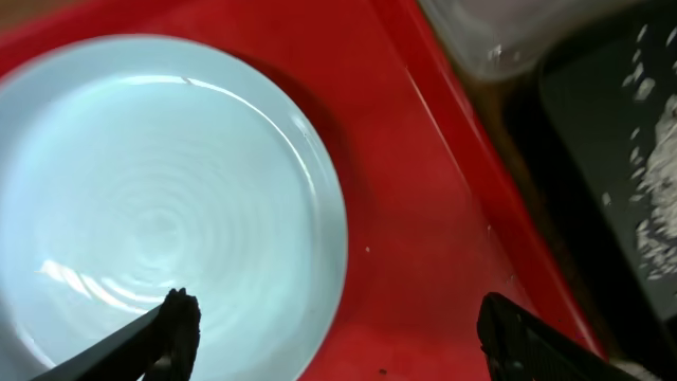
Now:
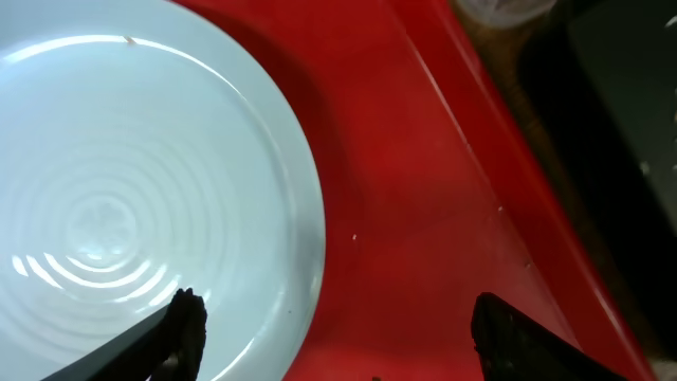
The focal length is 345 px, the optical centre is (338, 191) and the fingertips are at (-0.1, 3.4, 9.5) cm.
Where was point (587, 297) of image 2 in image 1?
[559, 303]
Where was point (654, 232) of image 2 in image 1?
[608, 250]
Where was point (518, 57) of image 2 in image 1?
[504, 105]
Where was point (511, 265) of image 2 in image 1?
[497, 274]
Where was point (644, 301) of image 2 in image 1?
[604, 306]
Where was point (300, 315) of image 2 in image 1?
[322, 314]
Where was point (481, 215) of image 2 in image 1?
[473, 232]
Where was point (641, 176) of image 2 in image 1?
[597, 205]
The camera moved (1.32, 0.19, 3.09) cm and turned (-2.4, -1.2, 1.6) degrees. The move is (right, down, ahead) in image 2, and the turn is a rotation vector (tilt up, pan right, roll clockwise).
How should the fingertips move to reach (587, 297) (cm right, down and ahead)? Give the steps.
Match in image 1: (559, 303)
Lens distortion: small
With the camera's turn undone = (559, 303) rotated by (2.4, 1.2, -1.6) degrees = (569, 282)
Shift in x = 569 − 587 = -18 px
Pixels from centre = 569 − 338 = 231 px
Depth = (focal length × move right − pixels from centre × move ahead) ÷ shift = (345 × 1.32 − 231 × 3.09) ÷ (-18) = (455.4 − 713.79) ÷ (-18) = -258.39 ÷ (-18) = 14.4 cm
Right of the camera ≈ 10.6 cm
Down from the camera ≈ 4.5 cm
From the fingertips = (right, down, depth) − fingertips = (10.6, 4.5, 14.4) − (-0.1, 3.4, 9.5) = (10.7, 1.1, 4.9) cm
Between the fingers? no
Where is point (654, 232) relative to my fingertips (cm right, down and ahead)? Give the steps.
Match in image 1: (608, 250)
Lens distortion: small
With the camera's turn undone = (608, 250) rotated by (2.4, 1.2, -1.6) degrees = (620, 228)
Shift in x = 620 − 654 = -34 px
Pixels from centre = 620 − 338 = 282 px
Depth = (focal length × move right − pixels from centre × move ahead) ÷ shift = (345 × 1.32 − 282 × 3.09) ÷ (-34) = (455.4 − 871.38) ÷ (-34) = -415.98 ÷ (-34) = 12.2 cm
Right of the camera = (x − centre x) × depth ÷ focal length = (654 − 338) × 12.2 ÷ 345 = 11.2 cm
Down from the camera = (y − centre y) × depth ÷ focal length = (232 − 191) × 12.2 ÷ 345 = 1.4 cm
From the fingertips = (right, down, depth) − fingertips = (11.2, 1.4, 12.2) − (-0.1, 3.4, 9.5) = (11.3, -2.0, 2.7) cm
Between the fingers? no
